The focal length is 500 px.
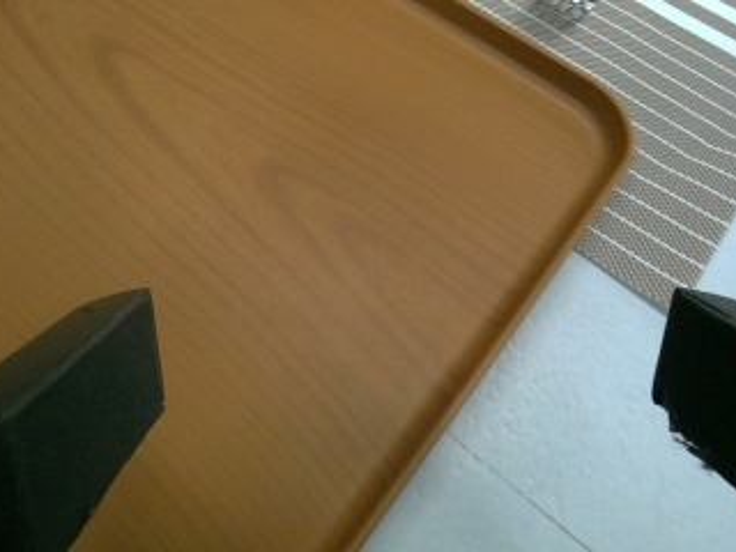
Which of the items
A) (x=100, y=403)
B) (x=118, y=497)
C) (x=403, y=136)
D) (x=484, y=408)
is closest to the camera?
(x=100, y=403)

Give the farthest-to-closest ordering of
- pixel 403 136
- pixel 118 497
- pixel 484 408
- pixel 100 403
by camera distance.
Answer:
pixel 403 136, pixel 484 408, pixel 118 497, pixel 100 403

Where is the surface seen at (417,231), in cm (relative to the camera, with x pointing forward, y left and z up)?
(19.0, -1.9, 1.7)

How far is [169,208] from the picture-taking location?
0.609 feet

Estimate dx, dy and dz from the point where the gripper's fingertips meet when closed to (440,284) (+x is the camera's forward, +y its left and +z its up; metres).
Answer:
(0.070, -0.019, 0.006)

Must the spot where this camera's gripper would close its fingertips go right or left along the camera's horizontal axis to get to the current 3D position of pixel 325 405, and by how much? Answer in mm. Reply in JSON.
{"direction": "left", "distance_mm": 21}

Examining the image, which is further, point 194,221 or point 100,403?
point 194,221

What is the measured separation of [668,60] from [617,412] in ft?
0.584

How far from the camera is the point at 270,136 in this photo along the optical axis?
0.202 metres

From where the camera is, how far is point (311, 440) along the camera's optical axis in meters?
0.157

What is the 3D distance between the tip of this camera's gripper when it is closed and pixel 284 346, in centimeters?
6.8

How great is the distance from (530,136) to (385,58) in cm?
7.3

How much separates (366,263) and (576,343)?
8.1 centimetres

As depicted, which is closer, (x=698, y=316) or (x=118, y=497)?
(x=698, y=316)

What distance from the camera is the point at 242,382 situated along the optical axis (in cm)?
16.2

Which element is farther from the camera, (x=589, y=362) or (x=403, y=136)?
(x=403, y=136)

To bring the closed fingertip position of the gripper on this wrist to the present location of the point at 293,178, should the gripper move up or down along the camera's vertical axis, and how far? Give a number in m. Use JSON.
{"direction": "up", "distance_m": 0.047}

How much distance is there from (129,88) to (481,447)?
19.7cm

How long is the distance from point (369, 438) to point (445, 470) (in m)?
0.027

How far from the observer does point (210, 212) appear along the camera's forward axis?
0.186m

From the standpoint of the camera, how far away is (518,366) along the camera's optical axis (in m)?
0.177

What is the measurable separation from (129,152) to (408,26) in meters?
0.137

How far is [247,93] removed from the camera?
0.210 metres

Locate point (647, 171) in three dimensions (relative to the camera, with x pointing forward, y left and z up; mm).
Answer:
(215, -120, 45)

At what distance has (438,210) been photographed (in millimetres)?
195

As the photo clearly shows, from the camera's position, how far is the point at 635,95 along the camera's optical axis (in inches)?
9.15

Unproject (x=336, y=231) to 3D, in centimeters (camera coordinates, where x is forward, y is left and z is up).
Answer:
(18.7, 1.2, 1.7)
